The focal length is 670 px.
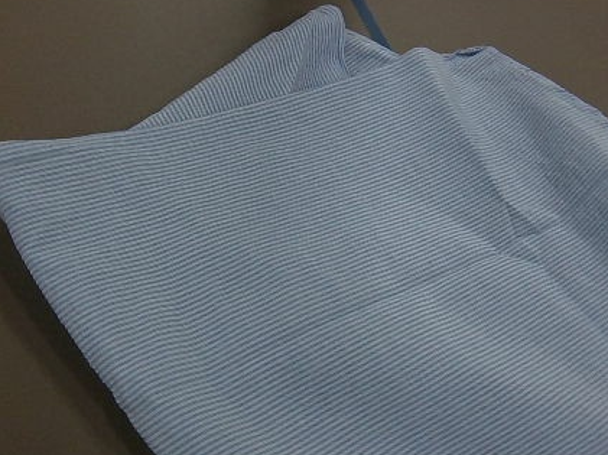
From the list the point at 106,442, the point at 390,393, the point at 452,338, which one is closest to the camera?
the point at 106,442

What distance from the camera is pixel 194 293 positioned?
324 mm

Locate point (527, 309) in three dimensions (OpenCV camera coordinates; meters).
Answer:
(0.122, 0.045, 0.367)

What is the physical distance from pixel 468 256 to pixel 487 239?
2.0 centimetres

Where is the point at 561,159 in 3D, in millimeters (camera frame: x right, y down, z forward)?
(169, -44, 444)

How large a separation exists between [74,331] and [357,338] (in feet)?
0.44

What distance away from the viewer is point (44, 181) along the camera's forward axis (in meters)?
0.33

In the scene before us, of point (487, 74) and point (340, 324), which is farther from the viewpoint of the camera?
point (487, 74)

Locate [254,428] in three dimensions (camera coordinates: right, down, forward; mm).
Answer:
(-22, 89, 294)

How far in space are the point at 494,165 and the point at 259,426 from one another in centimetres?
22.8

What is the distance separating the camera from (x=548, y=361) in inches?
13.81

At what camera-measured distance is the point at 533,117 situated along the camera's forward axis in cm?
46.0

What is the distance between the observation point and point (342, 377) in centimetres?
31.6

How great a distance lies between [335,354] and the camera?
1.058 feet

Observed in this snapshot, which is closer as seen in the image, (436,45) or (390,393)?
(390,393)

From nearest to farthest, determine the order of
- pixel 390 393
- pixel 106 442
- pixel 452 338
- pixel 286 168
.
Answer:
pixel 106 442 < pixel 390 393 < pixel 452 338 < pixel 286 168

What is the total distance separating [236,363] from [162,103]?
161mm

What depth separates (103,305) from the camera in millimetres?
309

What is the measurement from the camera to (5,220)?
1.041 ft

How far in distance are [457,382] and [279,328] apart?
9.2 cm

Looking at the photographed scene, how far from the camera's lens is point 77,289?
0.31 m

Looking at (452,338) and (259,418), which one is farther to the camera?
(452,338)
